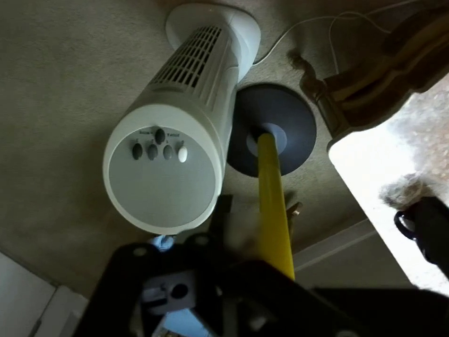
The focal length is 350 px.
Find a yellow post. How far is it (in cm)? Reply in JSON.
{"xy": [273, 237], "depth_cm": 72.7}
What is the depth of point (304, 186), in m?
1.342
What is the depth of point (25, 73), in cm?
107.0
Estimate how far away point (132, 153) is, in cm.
41.5
